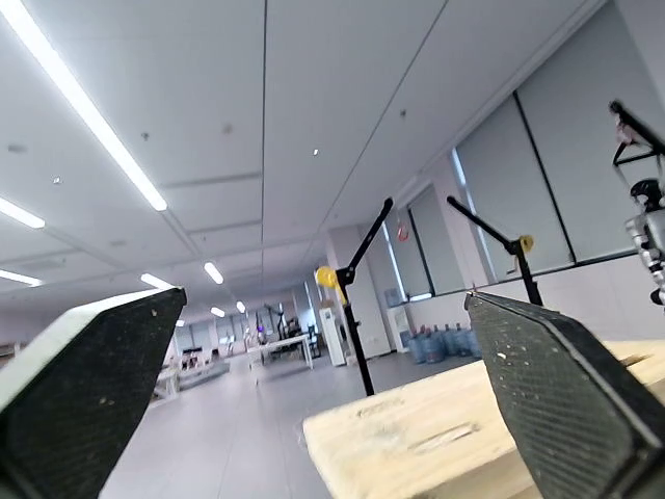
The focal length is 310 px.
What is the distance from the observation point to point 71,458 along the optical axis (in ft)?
0.18

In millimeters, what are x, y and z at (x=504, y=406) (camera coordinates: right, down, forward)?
(43, 34, 79)

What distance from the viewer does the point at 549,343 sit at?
6.1cm

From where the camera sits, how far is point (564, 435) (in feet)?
0.19

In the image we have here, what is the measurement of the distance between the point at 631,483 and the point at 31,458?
9.0 cm

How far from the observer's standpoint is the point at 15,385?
0.05 meters

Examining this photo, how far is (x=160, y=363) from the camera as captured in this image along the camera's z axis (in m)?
0.08

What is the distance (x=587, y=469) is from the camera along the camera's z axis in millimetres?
52

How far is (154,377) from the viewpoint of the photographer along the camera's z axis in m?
0.08

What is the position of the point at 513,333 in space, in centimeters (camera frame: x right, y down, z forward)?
(4.1, 1.4, 7.2)

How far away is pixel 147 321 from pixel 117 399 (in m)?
0.02

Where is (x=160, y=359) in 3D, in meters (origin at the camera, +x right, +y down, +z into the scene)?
(-0.045, 0.023, 0.084)

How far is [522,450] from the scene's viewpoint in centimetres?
7.3

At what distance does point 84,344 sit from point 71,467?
21 millimetres

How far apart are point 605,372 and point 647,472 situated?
0.048ft

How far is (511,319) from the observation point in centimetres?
7.3
